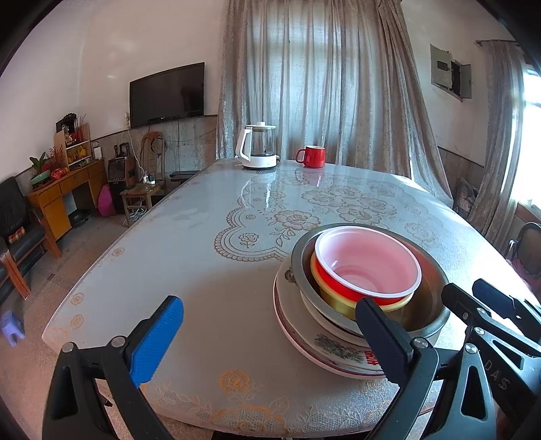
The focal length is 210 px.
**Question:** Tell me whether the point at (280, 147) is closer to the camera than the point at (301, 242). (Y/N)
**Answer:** N

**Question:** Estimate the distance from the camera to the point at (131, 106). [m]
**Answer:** 1.67 meters

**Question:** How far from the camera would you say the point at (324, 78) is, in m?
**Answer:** 1.45 meters

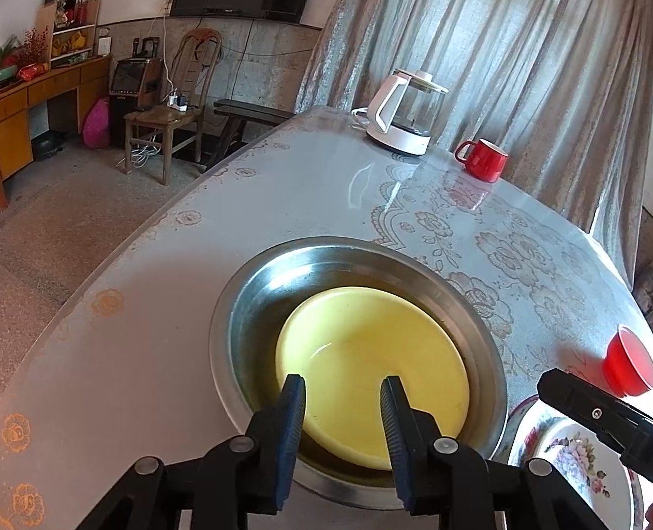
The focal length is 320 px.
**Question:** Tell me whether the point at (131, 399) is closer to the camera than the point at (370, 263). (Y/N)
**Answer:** Y

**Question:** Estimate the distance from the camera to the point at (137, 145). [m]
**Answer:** 1.89 meters

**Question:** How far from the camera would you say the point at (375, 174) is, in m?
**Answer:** 0.49 meters

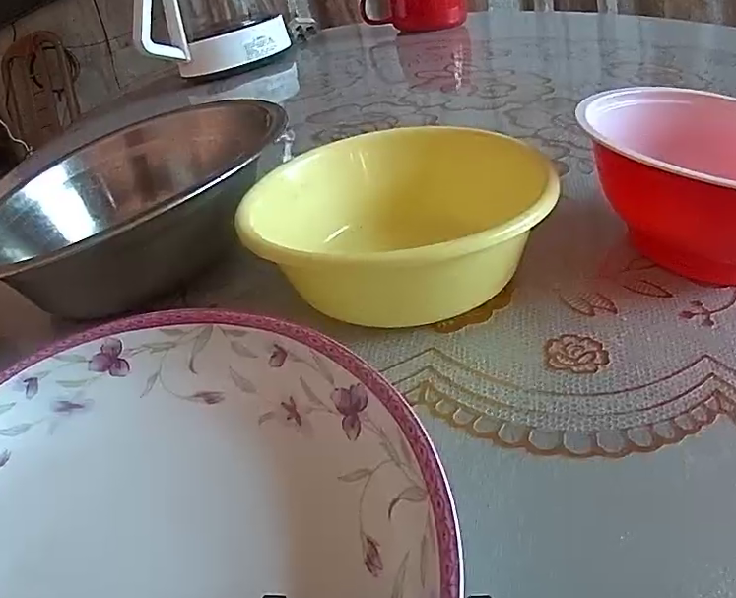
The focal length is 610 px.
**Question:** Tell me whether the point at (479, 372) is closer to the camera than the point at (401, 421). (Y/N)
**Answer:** N

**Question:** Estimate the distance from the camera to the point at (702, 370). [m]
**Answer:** 0.18 meters

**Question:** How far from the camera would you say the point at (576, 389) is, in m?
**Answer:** 0.18 meters

